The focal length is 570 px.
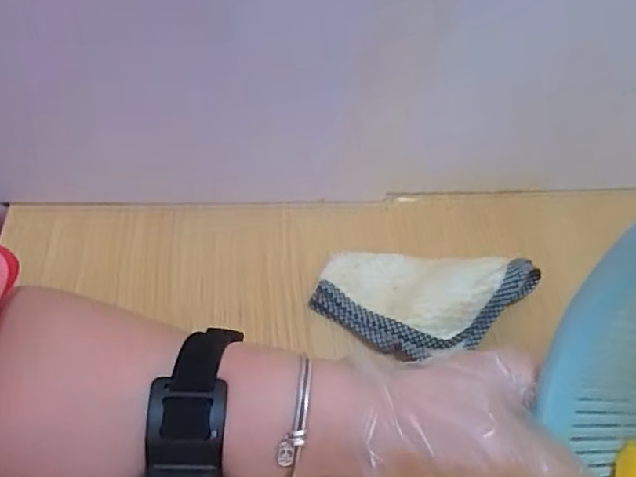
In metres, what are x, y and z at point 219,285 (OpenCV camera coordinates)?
(-0.065, 0.031, 0.380)

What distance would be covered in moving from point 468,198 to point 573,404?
196mm

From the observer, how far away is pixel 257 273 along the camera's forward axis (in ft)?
1.29

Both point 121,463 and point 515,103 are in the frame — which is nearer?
point 121,463

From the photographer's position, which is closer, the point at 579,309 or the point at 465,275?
the point at 579,309

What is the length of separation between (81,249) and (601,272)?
32.2 cm

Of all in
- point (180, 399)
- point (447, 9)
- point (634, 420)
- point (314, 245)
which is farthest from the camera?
point (314, 245)

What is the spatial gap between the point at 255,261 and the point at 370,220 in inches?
3.83

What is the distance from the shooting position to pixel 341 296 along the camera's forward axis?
372 mm

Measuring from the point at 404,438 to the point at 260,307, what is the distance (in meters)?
0.15

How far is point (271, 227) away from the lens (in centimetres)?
41.3

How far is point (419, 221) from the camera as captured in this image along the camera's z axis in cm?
43.9

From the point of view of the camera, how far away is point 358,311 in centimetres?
36.9

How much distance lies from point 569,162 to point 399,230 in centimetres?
17.1

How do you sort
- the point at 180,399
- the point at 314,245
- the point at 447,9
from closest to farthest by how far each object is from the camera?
the point at 180,399 → the point at 447,9 → the point at 314,245

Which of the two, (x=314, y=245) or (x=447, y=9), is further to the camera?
(x=314, y=245)

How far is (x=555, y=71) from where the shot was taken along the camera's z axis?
426mm

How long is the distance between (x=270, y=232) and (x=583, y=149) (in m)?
0.27

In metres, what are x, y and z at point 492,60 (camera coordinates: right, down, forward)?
(0.124, -0.126, 0.408)

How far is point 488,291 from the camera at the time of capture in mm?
359

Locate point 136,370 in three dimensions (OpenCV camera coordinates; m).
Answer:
(-0.089, 0.065, 0.283)

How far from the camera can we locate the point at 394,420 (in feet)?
0.87

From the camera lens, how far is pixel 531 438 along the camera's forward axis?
25.6cm
